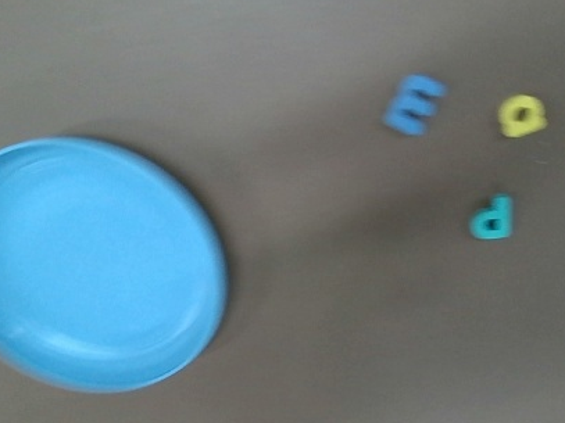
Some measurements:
**Question:** camera to the spot at pixel (x=13, y=298) distance pls
Give it in cm. Number only.
**Answer:** 41.7

**Question:** how about the spot at pixel (x=70, y=279), is it farther than 80 cm from the camera
Reply YES or NO.
**Answer:** NO

**Question:** the depth at the spot at pixel (x=547, y=390), in cm? Number only.
**Answer:** 42.3

**Question:** Give me the depth of the spot at pixel (x=90, y=321). Give it in cm. Number only.
**Answer:** 42.2

**Question:** Let me know the depth of the spot at pixel (x=71, y=180). Give it in cm. Number only.
**Answer:** 38.7

**Question:** Farther one, the spot at pixel (x=321, y=386) or the spot at pixel (x=530, y=169)?
**Answer:** spot at pixel (x=321, y=386)

